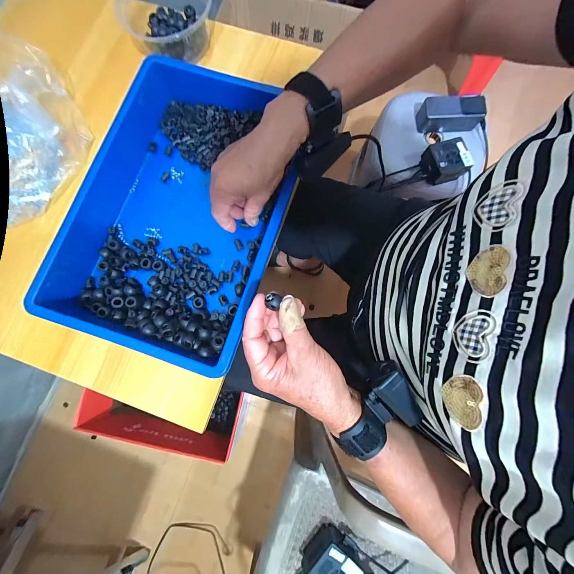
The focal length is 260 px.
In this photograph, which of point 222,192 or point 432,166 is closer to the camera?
point 222,192

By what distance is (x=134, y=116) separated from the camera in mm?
346

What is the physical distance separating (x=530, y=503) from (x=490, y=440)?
0.032 metres

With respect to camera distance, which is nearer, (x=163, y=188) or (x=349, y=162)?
(x=163, y=188)

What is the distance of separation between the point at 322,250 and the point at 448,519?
38.9 cm

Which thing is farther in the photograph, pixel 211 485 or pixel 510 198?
pixel 211 485

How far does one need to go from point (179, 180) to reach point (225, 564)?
101.4 cm

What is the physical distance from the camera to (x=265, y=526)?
72.1 centimetres

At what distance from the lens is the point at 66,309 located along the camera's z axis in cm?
30.6

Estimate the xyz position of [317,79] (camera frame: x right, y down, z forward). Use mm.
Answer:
(28, -192, 237)

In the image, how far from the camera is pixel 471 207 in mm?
196

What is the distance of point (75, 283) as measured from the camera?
338 mm

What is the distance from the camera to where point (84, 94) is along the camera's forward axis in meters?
0.394

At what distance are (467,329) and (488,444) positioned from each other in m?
0.072

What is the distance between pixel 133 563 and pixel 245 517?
11.95 inches

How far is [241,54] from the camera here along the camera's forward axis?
0.440 meters

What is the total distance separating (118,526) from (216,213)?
993 mm

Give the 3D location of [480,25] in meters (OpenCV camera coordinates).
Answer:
(0.155, -0.210, 0.206)

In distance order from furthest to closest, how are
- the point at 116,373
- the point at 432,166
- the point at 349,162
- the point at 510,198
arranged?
the point at 349,162 > the point at 432,166 > the point at 116,373 > the point at 510,198

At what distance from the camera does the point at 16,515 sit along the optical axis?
0.783 meters

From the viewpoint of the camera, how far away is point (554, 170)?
0.508 ft

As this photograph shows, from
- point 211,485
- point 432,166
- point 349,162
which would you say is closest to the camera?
point 432,166

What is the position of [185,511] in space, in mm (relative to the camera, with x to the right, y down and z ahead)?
(-304, 674, 768)
